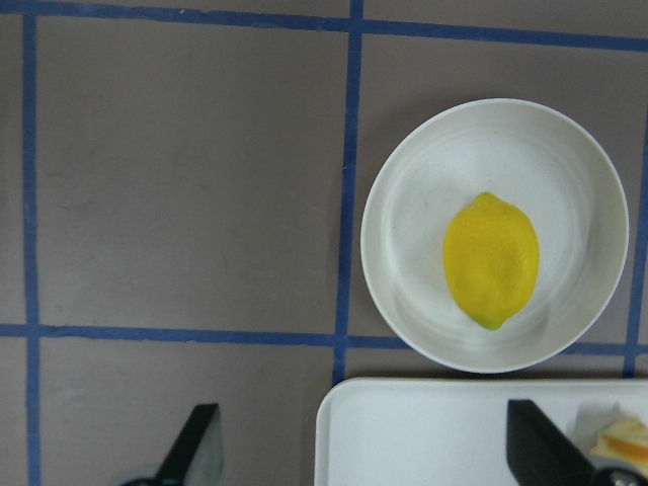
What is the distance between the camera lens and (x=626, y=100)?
36.0cm

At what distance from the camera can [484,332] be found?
371mm

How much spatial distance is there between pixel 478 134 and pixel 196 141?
21.1 centimetres

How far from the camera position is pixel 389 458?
15.16 inches

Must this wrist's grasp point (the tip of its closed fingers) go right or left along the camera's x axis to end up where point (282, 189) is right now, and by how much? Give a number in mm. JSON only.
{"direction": "left", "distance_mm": 45}

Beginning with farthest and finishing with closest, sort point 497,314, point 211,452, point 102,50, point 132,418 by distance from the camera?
1. point 132,418
2. point 102,50
3. point 497,314
4. point 211,452

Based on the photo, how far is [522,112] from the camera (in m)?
0.342

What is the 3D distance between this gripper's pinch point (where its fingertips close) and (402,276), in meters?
0.213

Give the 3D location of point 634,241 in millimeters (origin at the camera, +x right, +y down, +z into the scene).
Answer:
(245, -1, 373)

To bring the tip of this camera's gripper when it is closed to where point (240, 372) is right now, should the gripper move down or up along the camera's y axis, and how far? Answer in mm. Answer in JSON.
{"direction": "down", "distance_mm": 45}

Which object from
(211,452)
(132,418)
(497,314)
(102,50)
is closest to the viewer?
(211,452)

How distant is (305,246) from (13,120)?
235mm

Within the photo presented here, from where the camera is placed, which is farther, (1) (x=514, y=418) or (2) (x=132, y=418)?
(2) (x=132, y=418)

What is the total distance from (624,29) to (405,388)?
1.060ft

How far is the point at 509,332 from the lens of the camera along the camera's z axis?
1.216ft

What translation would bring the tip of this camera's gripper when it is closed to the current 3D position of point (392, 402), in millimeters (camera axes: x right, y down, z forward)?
(42, 71, 219)

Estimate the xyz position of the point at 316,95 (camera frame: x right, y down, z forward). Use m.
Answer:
(-0.007, -0.110, 0.352)

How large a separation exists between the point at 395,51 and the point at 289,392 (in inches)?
10.87

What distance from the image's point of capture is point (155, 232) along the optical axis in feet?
1.180

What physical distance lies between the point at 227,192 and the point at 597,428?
0.357 m

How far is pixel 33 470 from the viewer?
377 mm

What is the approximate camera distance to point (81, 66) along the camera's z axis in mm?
343

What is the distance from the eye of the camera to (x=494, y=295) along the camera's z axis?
1.024ft

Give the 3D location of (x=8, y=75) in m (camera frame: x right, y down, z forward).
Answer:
(-0.232, -0.123, 0.342)

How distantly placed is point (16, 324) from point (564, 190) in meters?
0.436

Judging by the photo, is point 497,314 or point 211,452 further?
point 497,314

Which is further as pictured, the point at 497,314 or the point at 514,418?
the point at 497,314
